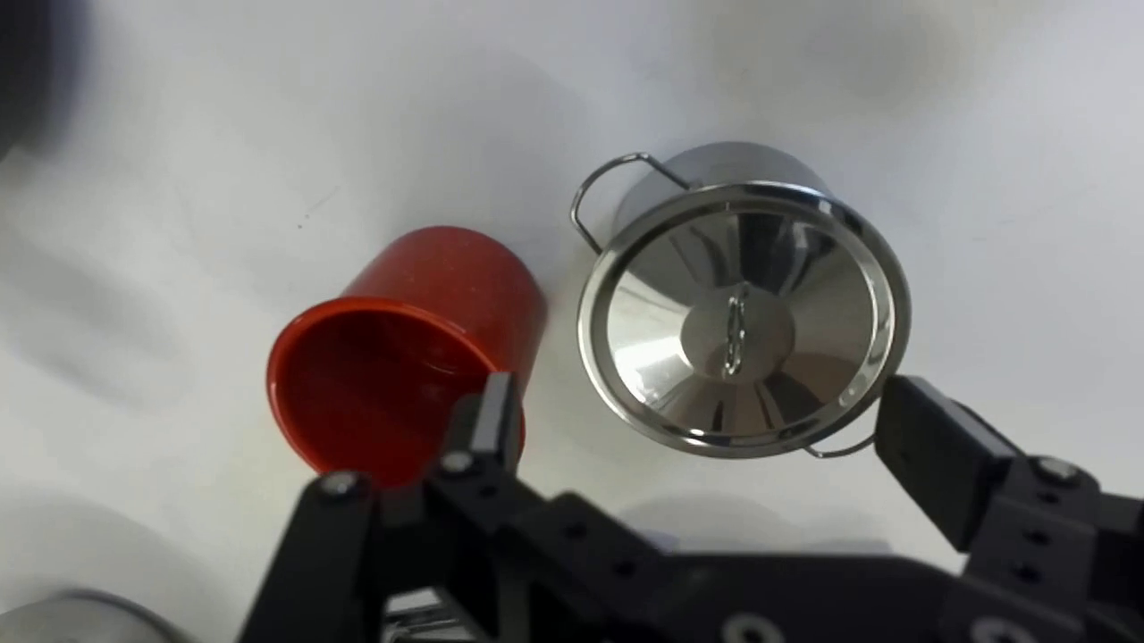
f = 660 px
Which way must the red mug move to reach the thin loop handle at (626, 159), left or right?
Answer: right
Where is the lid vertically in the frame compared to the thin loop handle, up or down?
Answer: down
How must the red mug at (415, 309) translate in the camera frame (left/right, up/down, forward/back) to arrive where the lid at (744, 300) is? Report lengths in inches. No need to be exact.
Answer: 4 inches to the right / 0 inches up / 0 inches back
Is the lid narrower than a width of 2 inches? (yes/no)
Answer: no
